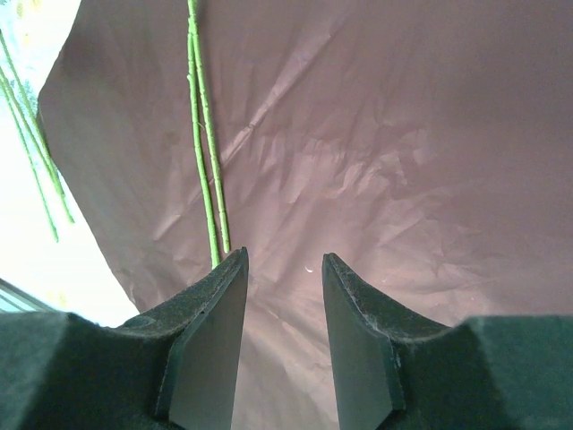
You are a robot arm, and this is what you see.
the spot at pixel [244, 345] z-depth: 34cm.
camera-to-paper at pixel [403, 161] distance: 24cm.
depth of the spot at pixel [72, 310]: 51cm.
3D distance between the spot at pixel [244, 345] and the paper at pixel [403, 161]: 23cm.
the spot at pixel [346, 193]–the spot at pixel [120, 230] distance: 29cm.
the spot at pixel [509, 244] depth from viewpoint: 21cm.
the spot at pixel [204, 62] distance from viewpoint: 32cm.
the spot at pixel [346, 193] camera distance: 27cm.
